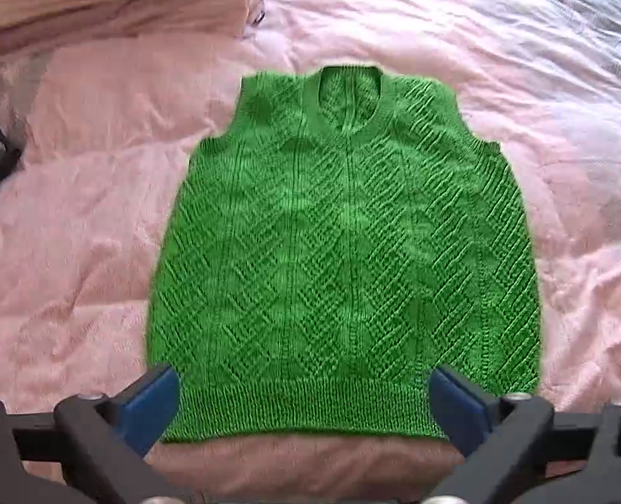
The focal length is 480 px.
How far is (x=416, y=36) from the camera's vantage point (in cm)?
78.1

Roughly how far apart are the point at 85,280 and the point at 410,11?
29.78 inches

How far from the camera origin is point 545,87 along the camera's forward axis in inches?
28.07

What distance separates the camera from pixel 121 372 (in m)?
0.44

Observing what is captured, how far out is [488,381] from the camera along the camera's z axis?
423 mm

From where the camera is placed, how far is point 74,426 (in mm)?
80

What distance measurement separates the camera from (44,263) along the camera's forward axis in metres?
0.54

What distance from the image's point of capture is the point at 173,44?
0.80 meters

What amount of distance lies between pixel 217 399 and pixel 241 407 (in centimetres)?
2.4

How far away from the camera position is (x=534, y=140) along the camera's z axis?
0.64 meters

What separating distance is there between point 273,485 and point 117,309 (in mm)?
250

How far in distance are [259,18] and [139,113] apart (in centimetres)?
32.2

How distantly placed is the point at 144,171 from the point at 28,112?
0.31m

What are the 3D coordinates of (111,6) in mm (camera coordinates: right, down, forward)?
(-387, -482, 795)

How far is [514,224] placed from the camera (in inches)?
20.61

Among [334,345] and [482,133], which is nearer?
[334,345]

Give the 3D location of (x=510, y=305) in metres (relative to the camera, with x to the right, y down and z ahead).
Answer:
(0.209, 0.055, 0.470)

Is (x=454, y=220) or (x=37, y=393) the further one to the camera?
(x=454, y=220)

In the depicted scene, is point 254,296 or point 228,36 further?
point 228,36

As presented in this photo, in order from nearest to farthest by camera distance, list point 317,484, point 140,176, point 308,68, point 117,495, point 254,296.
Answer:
point 117,495 → point 317,484 → point 254,296 → point 140,176 → point 308,68

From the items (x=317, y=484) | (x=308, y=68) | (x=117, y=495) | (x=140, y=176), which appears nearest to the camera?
(x=117, y=495)

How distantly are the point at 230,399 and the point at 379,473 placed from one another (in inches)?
6.10

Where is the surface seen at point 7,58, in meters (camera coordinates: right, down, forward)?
(-0.625, -0.404, 0.793)
